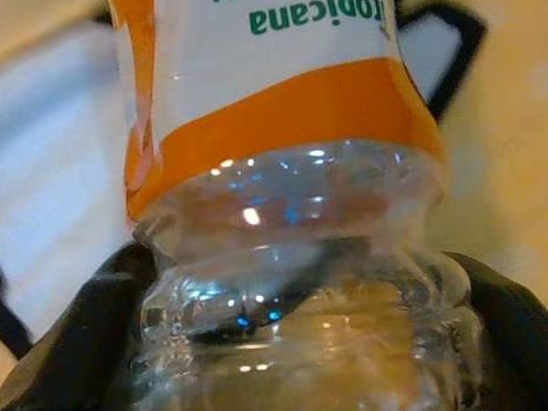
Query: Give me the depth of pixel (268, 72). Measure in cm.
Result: Around 7.5 cm.
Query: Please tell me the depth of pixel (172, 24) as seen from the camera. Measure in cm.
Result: Around 8.2 cm.
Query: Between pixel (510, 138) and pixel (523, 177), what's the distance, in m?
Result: Around 0.010 m.
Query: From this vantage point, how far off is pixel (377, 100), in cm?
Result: Around 7.4 cm.
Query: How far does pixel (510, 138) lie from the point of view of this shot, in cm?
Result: Around 11.6 cm.
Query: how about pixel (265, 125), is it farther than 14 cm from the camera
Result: No.
